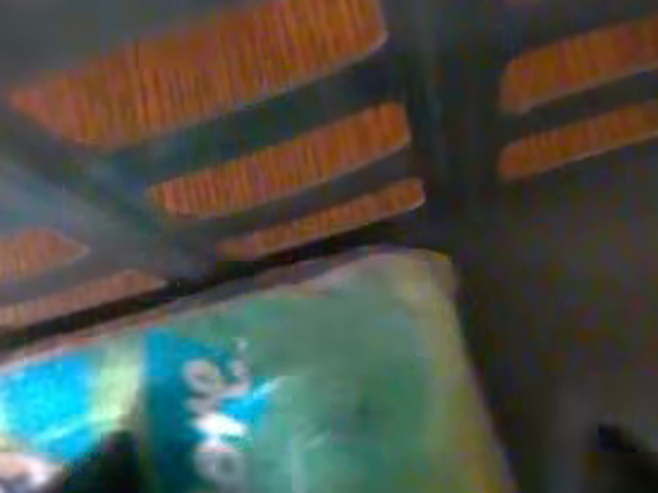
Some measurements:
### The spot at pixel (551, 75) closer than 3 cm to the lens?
Nope.

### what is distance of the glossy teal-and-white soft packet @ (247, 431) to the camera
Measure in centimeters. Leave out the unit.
9.0

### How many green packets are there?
There is one green packet.

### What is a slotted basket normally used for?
Holding or carrying items

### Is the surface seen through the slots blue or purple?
Orange

